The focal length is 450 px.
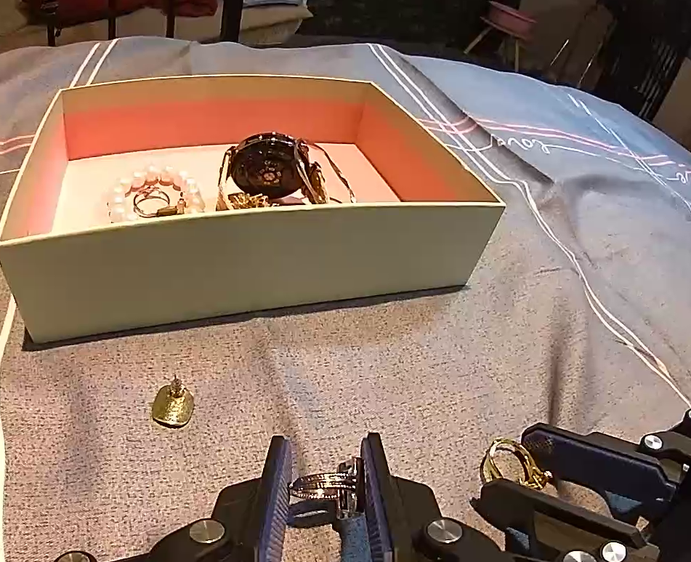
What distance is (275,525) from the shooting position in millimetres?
79

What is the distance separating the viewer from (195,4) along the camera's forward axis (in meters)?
1.067

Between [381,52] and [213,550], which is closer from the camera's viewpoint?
[213,550]

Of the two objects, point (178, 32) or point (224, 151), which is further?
point (178, 32)

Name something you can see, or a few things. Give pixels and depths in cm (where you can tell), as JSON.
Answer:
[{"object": "bedspread", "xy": [546, 314], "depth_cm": 19.8}, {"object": "silver ring", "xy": [325, 487]}]

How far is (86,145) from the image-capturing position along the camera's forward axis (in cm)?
22.9

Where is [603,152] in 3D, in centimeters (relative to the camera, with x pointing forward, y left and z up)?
(42.8, -28.8, 15.2)

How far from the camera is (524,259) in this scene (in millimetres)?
224

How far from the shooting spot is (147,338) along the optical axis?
150mm

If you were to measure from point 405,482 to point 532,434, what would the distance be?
0.072 m

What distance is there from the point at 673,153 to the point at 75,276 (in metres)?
0.778

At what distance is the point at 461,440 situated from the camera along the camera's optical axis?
5.78 inches

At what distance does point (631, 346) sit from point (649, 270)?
0.334ft

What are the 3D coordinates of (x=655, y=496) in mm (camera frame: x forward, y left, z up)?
(109, -105, -68)

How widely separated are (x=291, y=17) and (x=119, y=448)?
1.446 metres

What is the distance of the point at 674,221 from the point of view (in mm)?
348

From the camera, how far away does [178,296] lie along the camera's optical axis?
0.151 meters

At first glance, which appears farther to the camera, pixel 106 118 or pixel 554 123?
pixel 554 123
